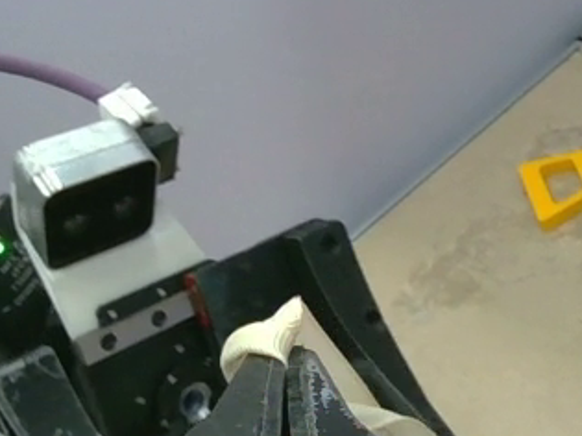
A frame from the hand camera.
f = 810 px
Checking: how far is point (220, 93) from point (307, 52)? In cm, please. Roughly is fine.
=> 11 cm
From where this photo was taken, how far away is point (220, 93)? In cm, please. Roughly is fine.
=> 85 cm
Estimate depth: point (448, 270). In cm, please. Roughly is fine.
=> 82 cm
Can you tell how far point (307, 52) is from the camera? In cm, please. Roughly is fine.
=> 88 cm
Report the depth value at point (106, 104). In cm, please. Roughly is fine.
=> 29 cm
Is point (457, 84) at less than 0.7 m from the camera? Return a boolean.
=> false
